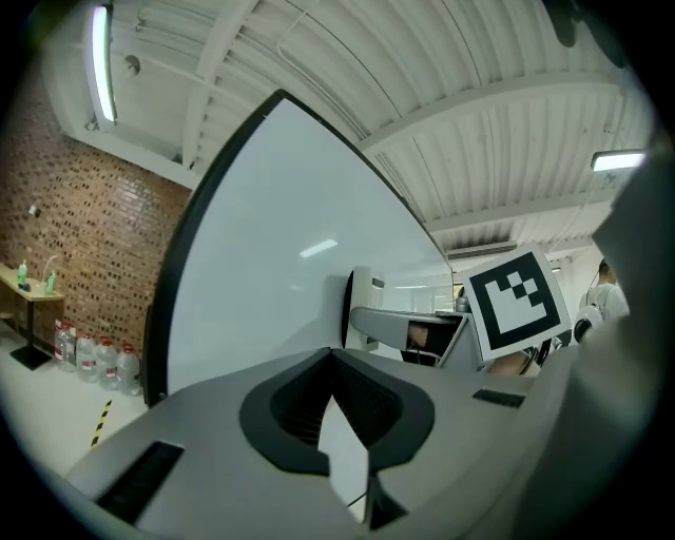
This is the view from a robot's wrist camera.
[request] Compared with the surface at <269, 210>, is the surface at <310, 118> farther from the camera? Return a boolean.
[reply] True
[request] Range to the surface at <432, 335> (cm)? Digits only.
[reply] 12
[request] The surface at <432, 335> and the surface at <248, 334>: distance (cm)? Digits only.
[reply] 18
[request] The surface at <248, 334> and the surface at <416, 228>: which one is nearer to the camera?
[reply] surface at <248, 334>
[request] Tell me the distance from the viewpoint to the surface at <247, 247>. In cm, please. Digits only.
[reply] 16
